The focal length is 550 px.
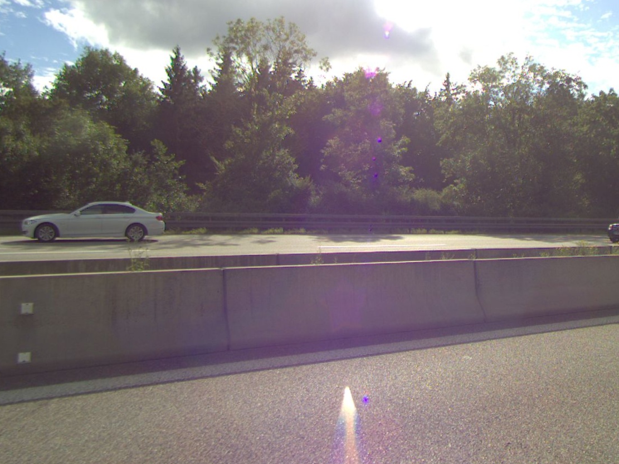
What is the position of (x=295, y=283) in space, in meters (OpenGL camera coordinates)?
(-0.15, -0.57, -6.44)

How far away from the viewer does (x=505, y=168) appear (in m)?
41.1

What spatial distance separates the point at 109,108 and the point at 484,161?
3851cm

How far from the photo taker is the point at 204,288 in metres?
6.00

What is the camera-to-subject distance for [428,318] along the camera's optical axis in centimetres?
699

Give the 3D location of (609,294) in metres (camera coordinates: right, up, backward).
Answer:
(4.86, -0.98, -8.46)

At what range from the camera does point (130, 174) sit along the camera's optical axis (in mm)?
32521

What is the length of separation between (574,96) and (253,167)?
28.8 m

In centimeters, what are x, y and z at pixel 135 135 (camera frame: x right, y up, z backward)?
(-1949, 1052, -6428)

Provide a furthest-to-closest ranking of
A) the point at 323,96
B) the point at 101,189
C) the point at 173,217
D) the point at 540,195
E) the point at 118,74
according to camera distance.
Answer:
the point at 323,96, the point at 118,74, the point at 540,195, the point at 101,189, the point at 173,217

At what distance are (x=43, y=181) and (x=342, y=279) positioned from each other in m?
28.6

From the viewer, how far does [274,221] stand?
97.6ft

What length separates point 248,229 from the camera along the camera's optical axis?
29.0m

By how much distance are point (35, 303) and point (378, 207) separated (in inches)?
1292

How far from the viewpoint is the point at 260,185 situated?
37.8m

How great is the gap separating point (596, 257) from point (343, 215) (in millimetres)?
28932

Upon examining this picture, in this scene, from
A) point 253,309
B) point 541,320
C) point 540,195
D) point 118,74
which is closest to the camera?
point 253,309

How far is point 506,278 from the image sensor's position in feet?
25.4

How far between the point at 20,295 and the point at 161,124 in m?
58.8

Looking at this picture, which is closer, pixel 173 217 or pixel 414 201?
pixel 173 217

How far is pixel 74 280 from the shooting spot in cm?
552

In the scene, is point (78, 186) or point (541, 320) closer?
point (541, 320)

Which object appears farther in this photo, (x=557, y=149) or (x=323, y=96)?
(x=323, y=96)
